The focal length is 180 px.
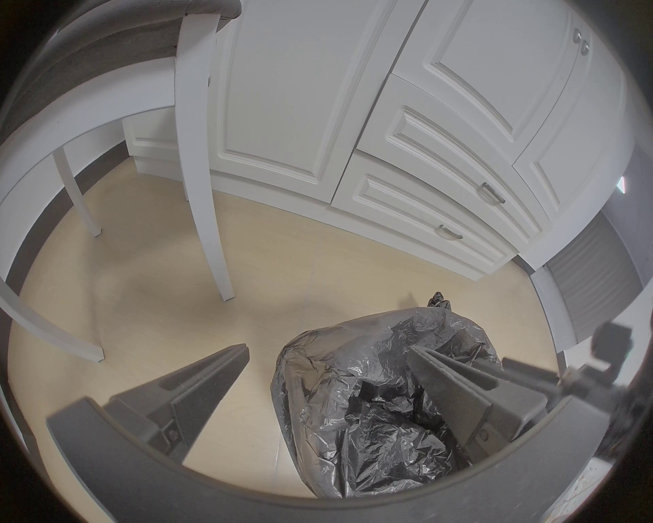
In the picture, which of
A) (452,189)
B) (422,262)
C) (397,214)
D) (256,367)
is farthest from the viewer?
(422,262)

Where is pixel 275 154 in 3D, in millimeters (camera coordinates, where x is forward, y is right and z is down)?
(401, -128, -277)

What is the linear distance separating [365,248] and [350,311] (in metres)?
0.233

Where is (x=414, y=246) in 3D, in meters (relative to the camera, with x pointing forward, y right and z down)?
(0.598, 0.322, -0.058)

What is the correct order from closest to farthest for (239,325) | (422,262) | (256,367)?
(256,367) → (239,325) → (422,262)

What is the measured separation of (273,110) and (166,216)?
418mm

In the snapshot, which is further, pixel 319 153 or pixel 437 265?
pixel 437 265

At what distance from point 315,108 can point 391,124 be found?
16.7 centimetres

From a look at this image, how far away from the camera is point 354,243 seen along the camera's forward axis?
57.1cm

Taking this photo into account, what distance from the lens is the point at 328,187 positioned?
1.526ft

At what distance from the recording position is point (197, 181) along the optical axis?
0.441 feet

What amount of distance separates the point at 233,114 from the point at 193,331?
0.498 meters

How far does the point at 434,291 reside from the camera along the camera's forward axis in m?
0.568

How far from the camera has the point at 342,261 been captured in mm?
512

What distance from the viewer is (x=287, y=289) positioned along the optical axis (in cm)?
40.8

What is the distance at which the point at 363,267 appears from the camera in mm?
523

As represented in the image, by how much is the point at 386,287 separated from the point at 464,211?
13.31 inches

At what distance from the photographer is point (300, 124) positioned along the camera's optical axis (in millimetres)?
338

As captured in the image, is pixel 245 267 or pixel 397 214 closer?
pixel 245 267

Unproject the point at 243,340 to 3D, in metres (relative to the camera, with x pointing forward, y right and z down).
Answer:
(0.312, -0.163, 0.155)

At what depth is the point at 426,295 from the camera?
1.783 feet

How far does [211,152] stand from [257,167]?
15.4cm

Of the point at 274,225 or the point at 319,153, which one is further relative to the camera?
the point at 274,225
